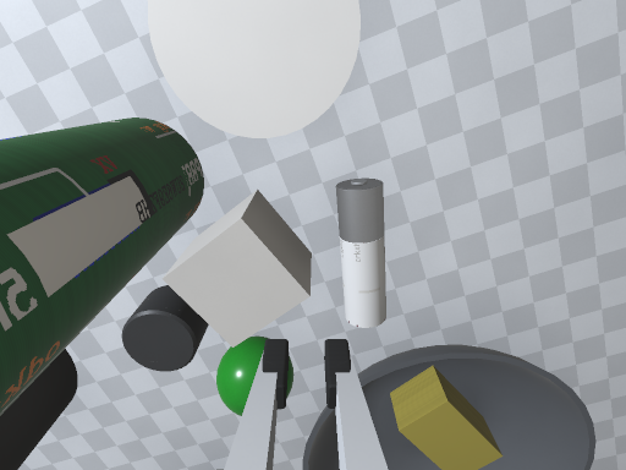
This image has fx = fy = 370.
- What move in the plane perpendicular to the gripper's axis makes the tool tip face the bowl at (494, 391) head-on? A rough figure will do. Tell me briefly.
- 108 millimetres right and 92 millimetres down in the tool frame.
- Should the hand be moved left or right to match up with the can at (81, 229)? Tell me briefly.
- It's left for the can at (81, 229).
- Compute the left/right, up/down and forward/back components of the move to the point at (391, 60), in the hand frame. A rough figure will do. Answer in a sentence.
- The fingertips need to go 36 millimetres right, 82 millimetres up and 83 millimetres forward.
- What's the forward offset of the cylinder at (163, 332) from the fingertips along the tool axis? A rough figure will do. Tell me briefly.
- 53 millimetres in the pointing direction.
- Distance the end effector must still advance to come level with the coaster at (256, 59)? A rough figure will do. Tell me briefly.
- Approximately 80 millimetres.
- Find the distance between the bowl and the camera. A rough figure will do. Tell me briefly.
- 215 millimetres from the camera.
